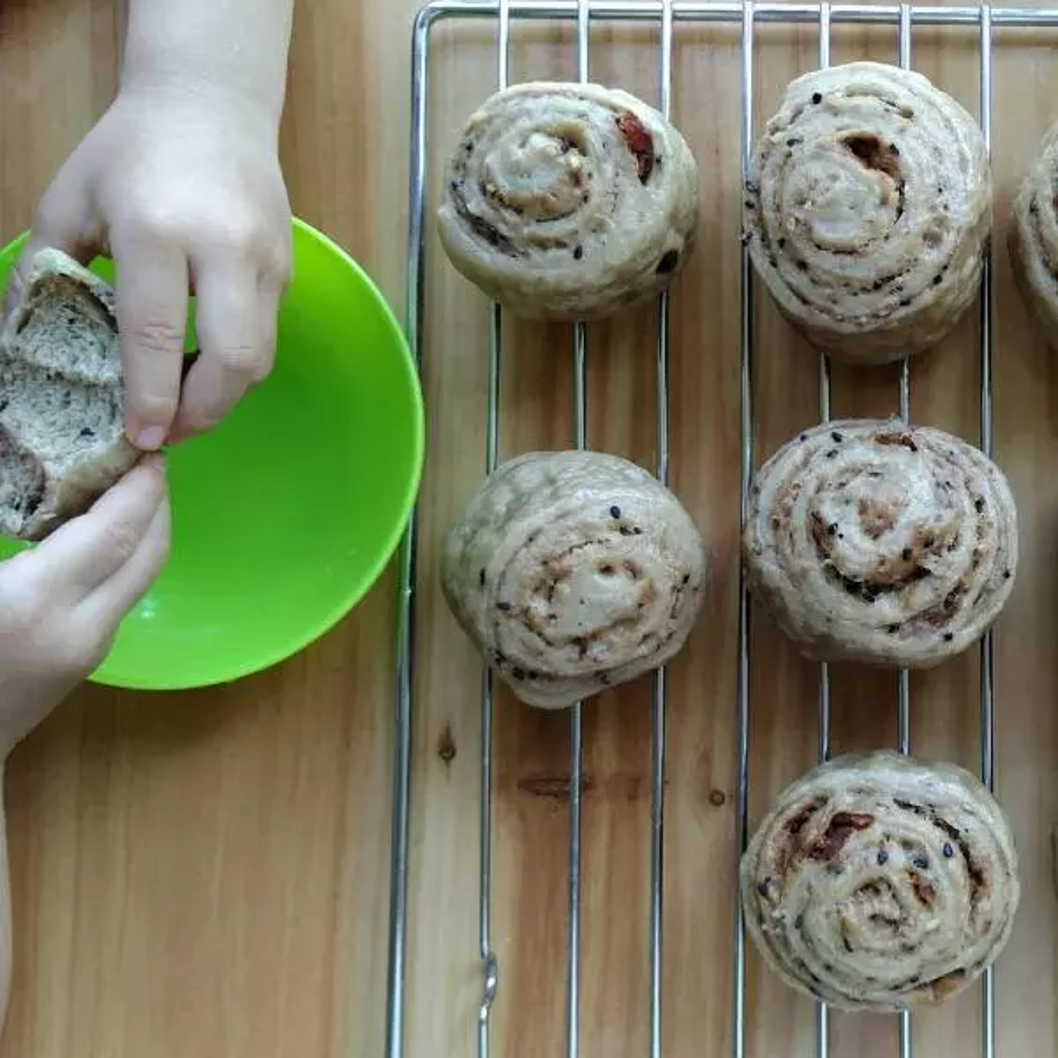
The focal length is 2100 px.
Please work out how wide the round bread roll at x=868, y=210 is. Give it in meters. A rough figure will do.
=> 0.07 m
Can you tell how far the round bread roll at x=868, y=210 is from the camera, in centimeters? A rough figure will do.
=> 58 cm
